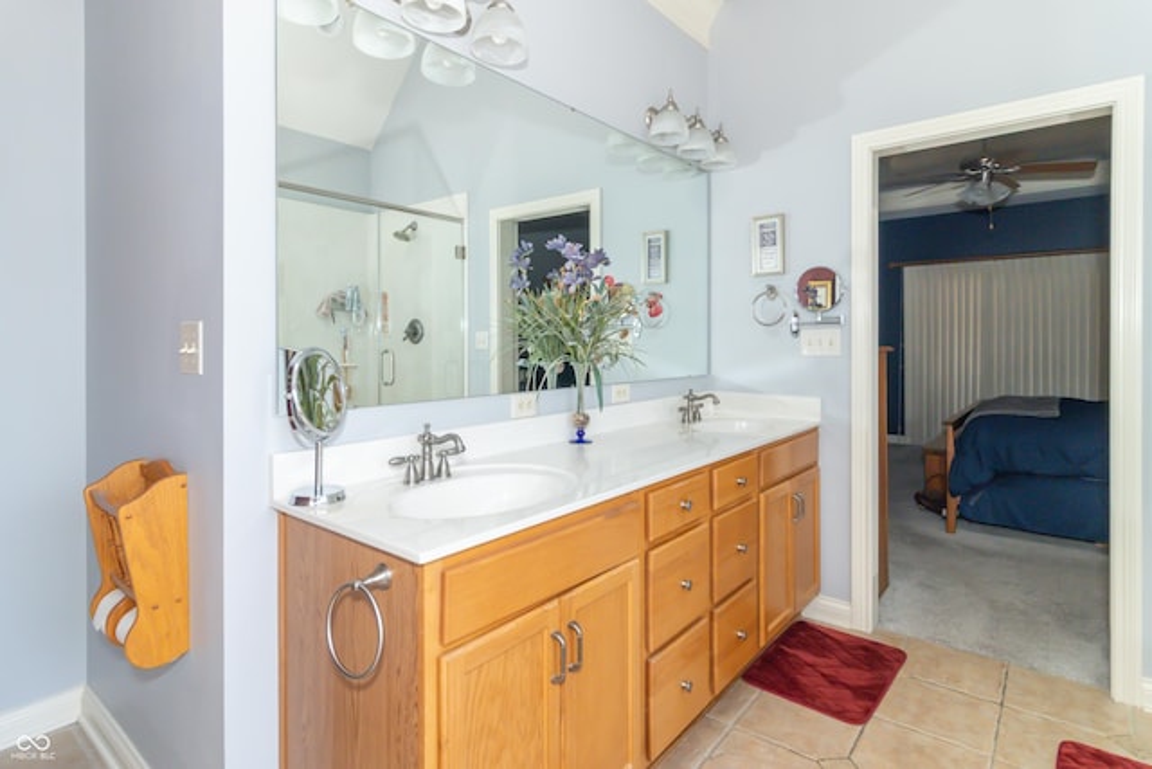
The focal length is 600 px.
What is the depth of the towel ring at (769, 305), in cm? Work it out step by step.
Endpoints: (769, 284), (769, 327)
Real size ~ 19.7 cm
Size in the image = 327 - 284 = 43 px
Distance = focal length * real size / size in the image = 600 * 19.7 / 43 = 274.9 cm
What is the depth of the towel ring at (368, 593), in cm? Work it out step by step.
Endpoints: (378, 564), (364, 682)
Real size ~ 21.2 cm
Size in the image = sqrt((378 - 364)**2 + (682 - 564)**2) = 119 px
Distance = focal length * real size / size in the image = 600 * 21.2 / 119 = 106.9 cm
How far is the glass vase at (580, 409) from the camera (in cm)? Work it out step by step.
Endpoints: (582, 365), (580, 444)
Real size ~ 27.0 cm
Size in the image = sqrt((582 - 580)**2 + (444 - 365)**2) = 79 px
Distance = focal length * real size / size in the image = 600 * 27.0 / 79 = 205.1 cm
